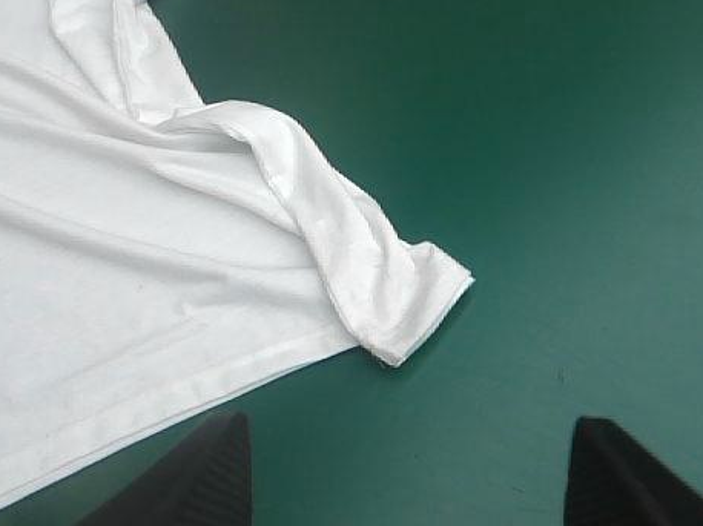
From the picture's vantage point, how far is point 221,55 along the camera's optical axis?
0.55 metres

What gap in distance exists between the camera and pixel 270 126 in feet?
1.65

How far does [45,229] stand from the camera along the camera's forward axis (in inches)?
19.30

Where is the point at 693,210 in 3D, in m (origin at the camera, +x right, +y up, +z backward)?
(0.203, 0.031, -0.442)

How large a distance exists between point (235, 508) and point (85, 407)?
347mm

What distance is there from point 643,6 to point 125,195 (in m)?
0.37

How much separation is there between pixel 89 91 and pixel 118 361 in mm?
216

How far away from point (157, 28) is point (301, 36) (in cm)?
11.0

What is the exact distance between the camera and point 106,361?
442mm

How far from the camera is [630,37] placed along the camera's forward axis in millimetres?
509

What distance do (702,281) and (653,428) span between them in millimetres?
93

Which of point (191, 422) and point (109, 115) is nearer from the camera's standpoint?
point (191, 422)

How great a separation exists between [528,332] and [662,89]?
0.641ft

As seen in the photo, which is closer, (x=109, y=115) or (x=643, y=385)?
(x=643, y=385)

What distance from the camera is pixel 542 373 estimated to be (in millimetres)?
408

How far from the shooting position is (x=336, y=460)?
400mm

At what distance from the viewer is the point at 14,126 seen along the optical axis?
1.758ft

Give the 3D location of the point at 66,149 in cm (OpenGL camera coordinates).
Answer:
(-18.8, 7.5, -52.1)

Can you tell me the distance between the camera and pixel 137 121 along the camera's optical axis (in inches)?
20.66

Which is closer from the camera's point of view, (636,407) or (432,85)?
(636,407)

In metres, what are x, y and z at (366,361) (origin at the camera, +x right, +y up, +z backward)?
(0.008, -0.055, -0.424)
